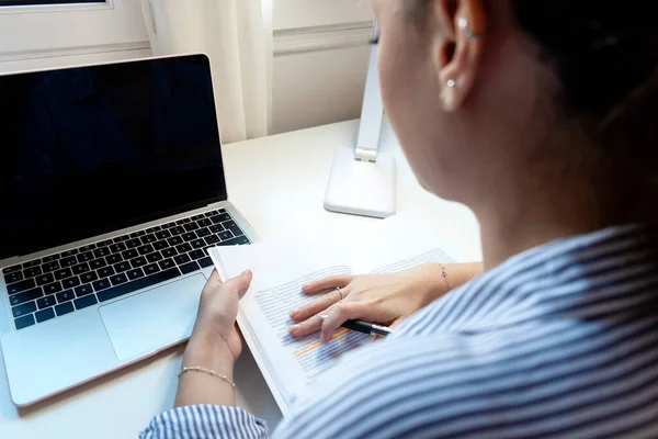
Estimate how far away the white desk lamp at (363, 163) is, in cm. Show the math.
Edges: (376, 22), (349, 214)
Actual size ~ 36.5 cm
Size in pixels = sqrt((376 - 349)**2 + (214 - 22)**2) = 194 px
Focal length ~ 470 px
Depth = focal length * actual size / size in pixels = 470 * 36.5 / 194 = 88.4 cm
